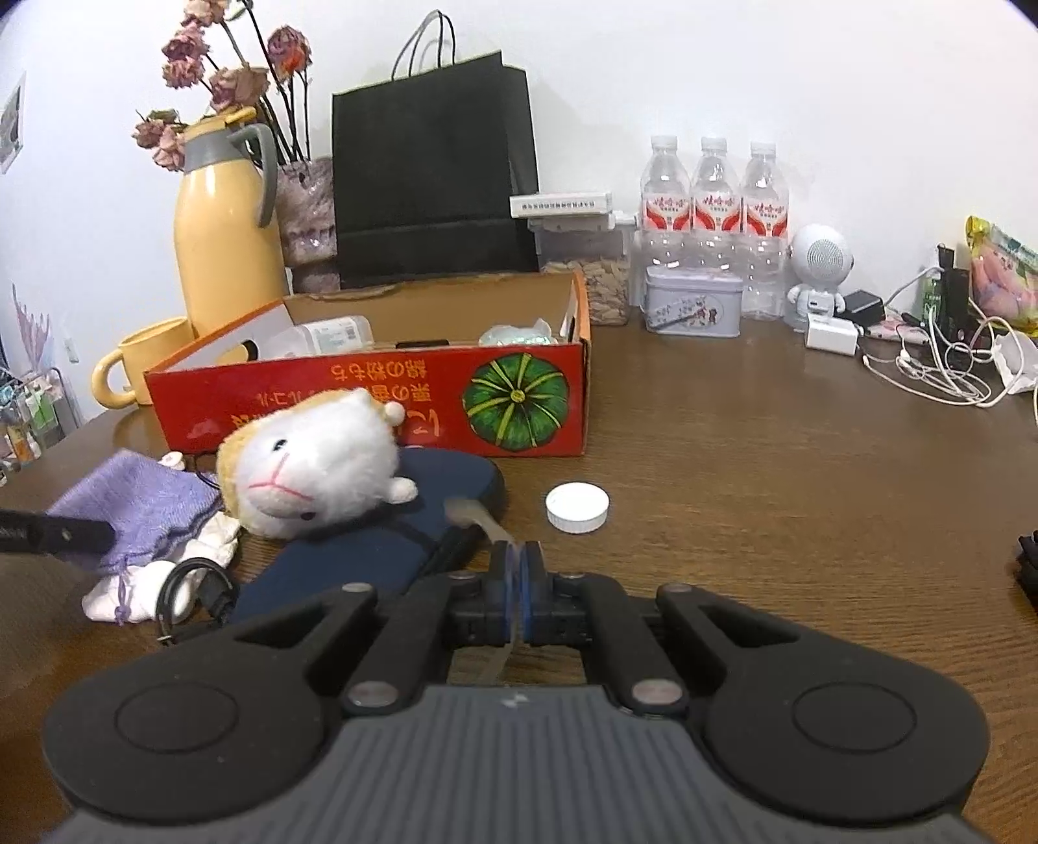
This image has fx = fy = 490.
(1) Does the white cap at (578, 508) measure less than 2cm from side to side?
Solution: Nope
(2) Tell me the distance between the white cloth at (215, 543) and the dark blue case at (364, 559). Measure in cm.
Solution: 10.2cm
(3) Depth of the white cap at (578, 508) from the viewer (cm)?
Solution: 22.8cm
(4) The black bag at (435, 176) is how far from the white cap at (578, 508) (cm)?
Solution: 45.8cm
